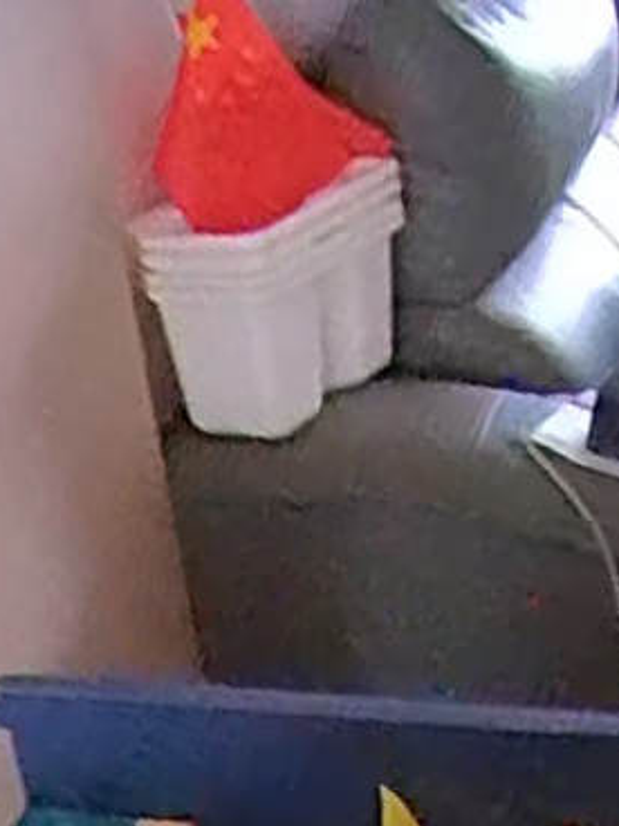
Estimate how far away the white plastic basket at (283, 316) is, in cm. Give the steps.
Opposite edges: (393, 159), (196, 427)
Real size ≈ 26.1 cm
Size in the image = √((393 − 196)² + (427 − 159)²) = 333 px
Focal length ≈ 1520 px
Depth = focal length × real size ÷ size in the image = 1520 × 26.1 ÷ 333 = 119.1 cm
